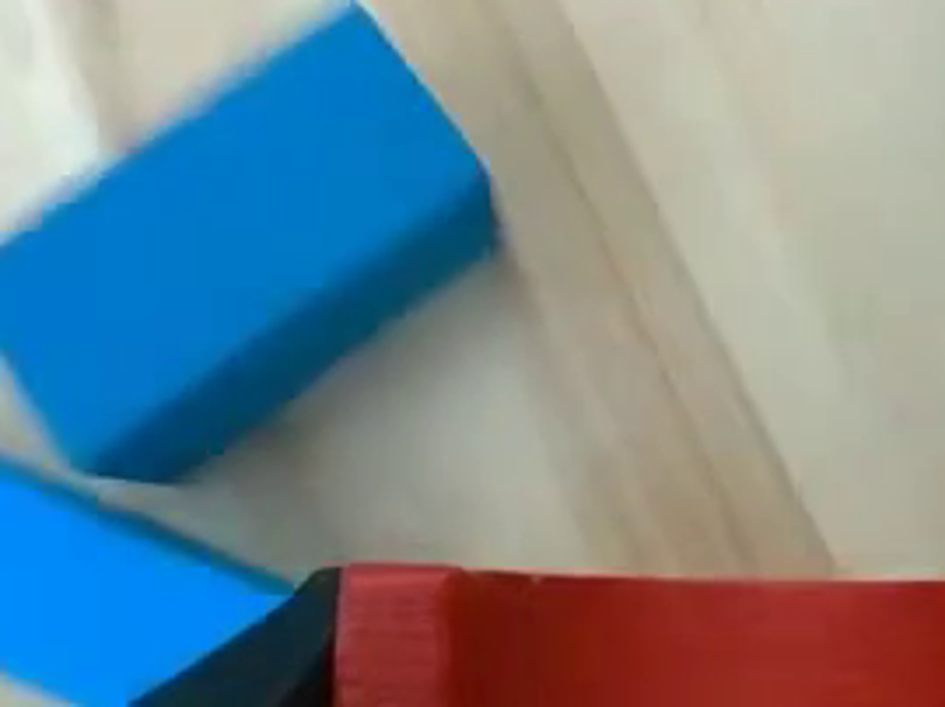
Is the blue block at pixel (x=295, y=215) too big across to fit between gripper fingers set to 2 inches?
Options: No | Yes
No
Would the blue block at pixel (x=295, y=215) have to shift to the right or to the left to be centred horizontally in the shot?
Options: right | left
right
